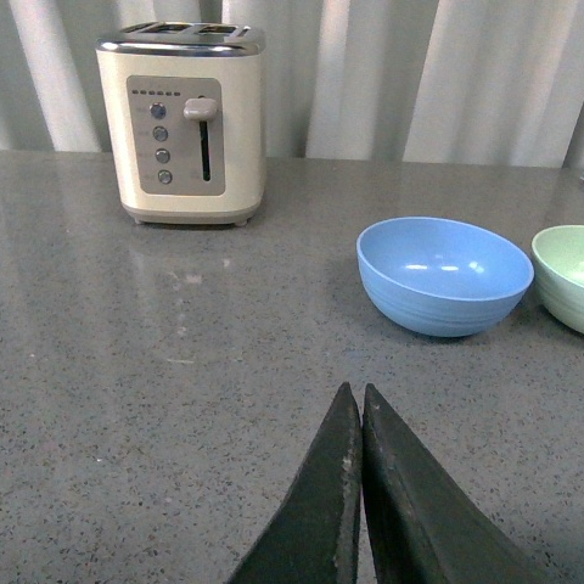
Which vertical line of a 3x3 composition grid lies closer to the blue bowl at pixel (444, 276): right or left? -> Right.
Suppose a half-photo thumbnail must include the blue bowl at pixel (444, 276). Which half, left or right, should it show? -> Right.
